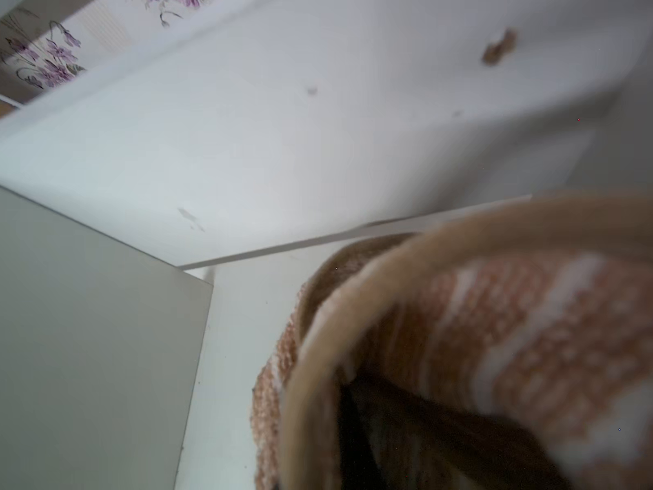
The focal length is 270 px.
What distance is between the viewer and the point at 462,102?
0.067 meters

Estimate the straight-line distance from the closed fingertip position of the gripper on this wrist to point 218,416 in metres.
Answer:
0.075

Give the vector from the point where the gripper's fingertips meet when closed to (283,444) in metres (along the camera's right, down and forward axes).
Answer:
(-0.010, -0.005, -0.029)

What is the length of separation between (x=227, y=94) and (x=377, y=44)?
0.119ft

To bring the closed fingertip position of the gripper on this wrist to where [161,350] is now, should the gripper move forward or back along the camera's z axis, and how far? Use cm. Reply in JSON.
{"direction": "forward", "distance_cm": 4.0}

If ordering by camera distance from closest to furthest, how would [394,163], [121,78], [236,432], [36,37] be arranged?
[121,78] < [394,163] < [236,432] < [36,37]

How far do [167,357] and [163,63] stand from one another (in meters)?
0.128

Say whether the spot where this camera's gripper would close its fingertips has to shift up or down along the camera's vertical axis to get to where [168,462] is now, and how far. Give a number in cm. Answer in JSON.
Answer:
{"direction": "down", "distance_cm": 4.8}

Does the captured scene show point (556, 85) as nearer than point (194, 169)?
Yes

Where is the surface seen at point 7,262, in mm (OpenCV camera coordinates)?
(-107, 5, 91)

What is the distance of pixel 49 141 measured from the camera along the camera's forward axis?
0.077 metres

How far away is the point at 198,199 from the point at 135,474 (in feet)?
0.384

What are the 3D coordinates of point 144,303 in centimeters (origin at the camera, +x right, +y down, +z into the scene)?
(-8.8, 2.6, 13.2)

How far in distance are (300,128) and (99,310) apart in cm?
11.3

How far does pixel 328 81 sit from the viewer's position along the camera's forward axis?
2.51 inches

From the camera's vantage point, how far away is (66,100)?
6.7 cm

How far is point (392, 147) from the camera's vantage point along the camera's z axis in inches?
3.15

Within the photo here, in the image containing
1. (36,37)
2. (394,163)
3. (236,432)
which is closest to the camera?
(394,163)

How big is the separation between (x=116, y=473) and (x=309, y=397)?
4.23 inches

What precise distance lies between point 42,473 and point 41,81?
1.455 ft

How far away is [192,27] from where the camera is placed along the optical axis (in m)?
0.054

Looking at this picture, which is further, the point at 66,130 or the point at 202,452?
the point at 202,452

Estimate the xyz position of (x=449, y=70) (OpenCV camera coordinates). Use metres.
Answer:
(0.027, -0.036, 0.061)

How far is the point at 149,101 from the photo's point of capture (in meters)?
0.067

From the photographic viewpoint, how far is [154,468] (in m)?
0.126

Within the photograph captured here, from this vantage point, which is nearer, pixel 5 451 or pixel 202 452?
pixel 5 451

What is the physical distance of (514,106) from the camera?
68 millimetres
